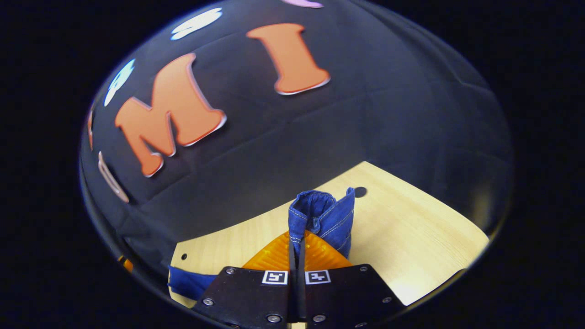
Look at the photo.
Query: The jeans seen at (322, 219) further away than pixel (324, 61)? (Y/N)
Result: N
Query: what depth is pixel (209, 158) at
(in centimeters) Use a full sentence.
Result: Relative to the camera, pixel (209, 158) sits at a depth of 39.1 cm.
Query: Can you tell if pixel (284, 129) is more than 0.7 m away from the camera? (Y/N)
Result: N
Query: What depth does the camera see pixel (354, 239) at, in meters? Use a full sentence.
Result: Looking through the camera, pixel (354, 239) is about 0.280 m away.
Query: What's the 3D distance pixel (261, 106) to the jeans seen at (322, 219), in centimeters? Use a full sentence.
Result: The actual distance between pixel (261, 106) and the jeans seen at (322, 219) is close to 35.6 cm.
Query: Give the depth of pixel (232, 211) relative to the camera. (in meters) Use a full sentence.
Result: The depth of pixel (232, 211) is 0.504 m.
